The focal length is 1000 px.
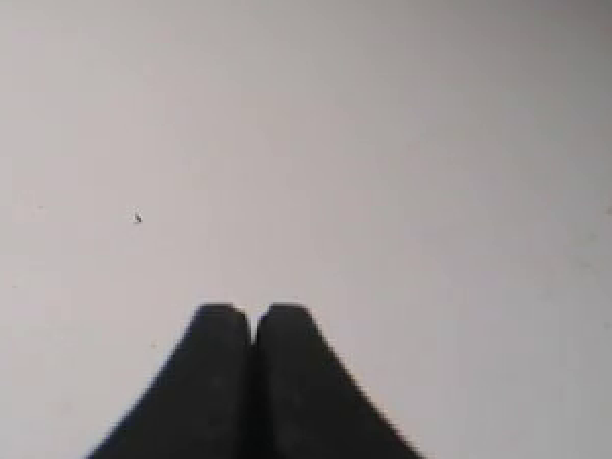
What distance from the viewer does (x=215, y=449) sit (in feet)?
0.275

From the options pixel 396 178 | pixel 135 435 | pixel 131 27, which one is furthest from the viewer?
pixel 131 27

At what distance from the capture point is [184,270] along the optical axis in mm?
413

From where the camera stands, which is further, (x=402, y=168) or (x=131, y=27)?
(x=131, y=27)

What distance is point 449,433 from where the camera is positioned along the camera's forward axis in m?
0.363

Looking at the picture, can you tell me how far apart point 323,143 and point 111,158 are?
104mm

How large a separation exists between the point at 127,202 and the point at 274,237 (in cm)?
6.8

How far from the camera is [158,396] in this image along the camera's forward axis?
0.303 ft

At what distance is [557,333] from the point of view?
40.9 cm

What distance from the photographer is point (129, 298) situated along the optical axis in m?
0.396

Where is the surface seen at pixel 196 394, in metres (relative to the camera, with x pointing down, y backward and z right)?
(0.015, -0.093, -0.010)

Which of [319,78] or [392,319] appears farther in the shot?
[319,78]

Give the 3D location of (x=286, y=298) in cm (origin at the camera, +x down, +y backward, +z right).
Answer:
(2.8, -40.6, -0.8)

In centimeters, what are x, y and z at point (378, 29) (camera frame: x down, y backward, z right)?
(-11.9, -59.5, 4.3)

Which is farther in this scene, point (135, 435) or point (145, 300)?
point (145, 300)

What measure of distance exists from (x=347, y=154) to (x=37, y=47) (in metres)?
0.186

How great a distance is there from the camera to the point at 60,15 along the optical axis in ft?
1.871

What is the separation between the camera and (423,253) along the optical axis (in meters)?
0.438

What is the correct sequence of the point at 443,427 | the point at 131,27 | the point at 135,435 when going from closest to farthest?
1. the point at 135,435
2. the point at 443,427
3. the point at 131,27

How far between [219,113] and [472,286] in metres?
0.162

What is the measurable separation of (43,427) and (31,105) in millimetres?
204

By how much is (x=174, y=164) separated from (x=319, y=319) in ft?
0.384

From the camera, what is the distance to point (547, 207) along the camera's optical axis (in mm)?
473
